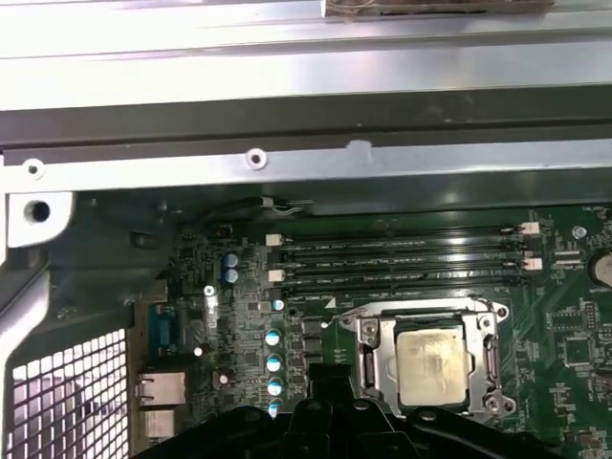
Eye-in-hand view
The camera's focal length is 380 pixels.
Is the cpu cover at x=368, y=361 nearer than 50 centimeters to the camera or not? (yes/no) Yes.
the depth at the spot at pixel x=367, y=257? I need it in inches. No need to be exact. 9 inches.
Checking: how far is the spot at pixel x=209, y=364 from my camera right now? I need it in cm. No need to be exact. 23 centimeters.
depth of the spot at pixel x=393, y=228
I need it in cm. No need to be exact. 23 centimeters.
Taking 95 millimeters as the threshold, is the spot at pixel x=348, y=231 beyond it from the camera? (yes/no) Yes.
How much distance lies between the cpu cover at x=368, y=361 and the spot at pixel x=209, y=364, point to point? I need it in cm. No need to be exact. 9 centimeters.
